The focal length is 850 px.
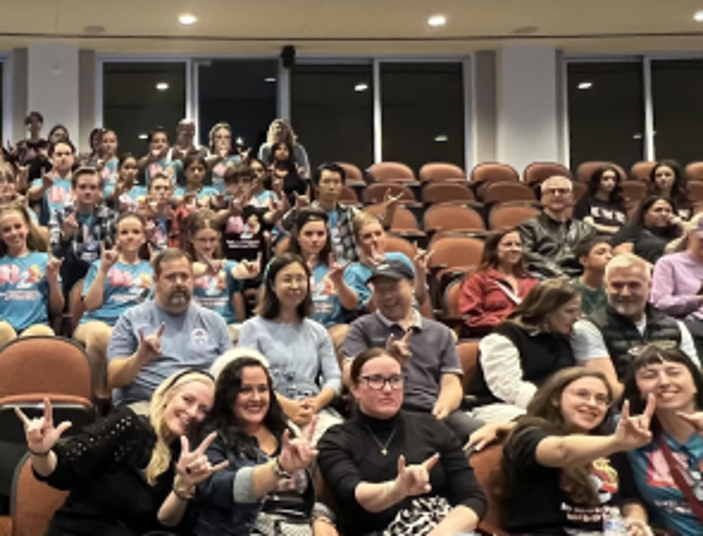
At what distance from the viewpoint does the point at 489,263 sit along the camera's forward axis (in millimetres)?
4364

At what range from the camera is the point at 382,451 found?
245cm

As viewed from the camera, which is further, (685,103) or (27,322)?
(685,103)

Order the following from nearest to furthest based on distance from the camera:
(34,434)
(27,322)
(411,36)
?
(34,434)
(27,322)
(411,36)

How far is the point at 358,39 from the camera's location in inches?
366

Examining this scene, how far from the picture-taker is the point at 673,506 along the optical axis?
8.34ft

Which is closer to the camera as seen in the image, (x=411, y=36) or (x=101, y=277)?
(x=101, y=277)

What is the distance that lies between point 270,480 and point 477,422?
1.18 m

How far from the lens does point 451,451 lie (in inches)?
97.6

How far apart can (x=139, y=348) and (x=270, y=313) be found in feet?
1.75

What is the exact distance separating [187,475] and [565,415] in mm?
1116

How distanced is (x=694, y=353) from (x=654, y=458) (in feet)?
3.80

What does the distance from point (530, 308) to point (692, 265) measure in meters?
1.33

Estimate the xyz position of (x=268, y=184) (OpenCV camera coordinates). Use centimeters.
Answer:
(-58, -56, 584)

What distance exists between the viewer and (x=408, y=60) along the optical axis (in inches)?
399

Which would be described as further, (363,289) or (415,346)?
(363,289)

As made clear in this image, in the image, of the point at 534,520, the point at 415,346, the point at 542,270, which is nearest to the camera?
the point at 534,520

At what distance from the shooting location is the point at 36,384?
325 cm

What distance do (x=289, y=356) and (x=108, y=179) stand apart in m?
3.19

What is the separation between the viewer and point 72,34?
8.58 metres

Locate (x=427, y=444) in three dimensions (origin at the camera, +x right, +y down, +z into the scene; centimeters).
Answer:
(22, 51, 247)

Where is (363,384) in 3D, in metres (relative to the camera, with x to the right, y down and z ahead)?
(0.03, 0.35, 2.50)

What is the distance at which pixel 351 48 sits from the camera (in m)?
9.62
